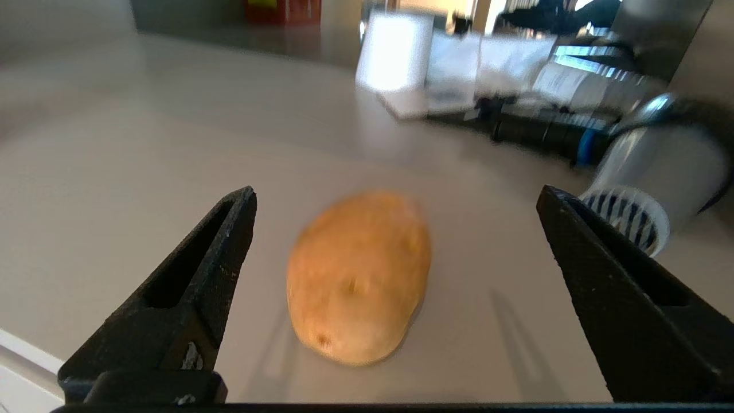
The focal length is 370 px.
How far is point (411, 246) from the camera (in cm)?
16.4
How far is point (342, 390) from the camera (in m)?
0.151
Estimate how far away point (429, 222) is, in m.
0.252
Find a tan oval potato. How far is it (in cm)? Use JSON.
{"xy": [360, 256], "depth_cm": 15.7}
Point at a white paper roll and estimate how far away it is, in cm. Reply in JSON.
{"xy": [396, 47], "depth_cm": 47.1}
